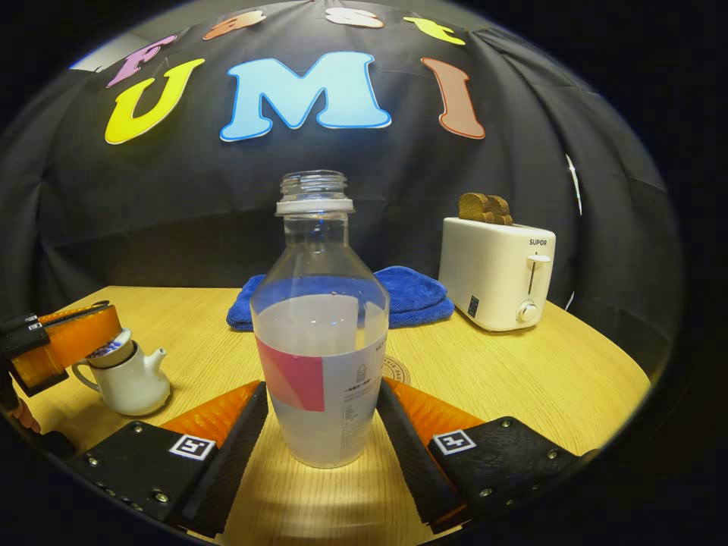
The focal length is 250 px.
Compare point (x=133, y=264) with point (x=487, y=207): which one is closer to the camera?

point (x=487, y=207)

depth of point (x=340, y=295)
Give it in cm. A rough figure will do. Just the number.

9

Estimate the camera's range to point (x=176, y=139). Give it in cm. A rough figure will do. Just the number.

35

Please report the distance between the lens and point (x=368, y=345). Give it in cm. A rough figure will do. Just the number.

9

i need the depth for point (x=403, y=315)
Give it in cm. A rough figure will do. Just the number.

35

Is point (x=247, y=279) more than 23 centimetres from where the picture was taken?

Yes.

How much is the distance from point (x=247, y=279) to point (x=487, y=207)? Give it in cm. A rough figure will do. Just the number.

51

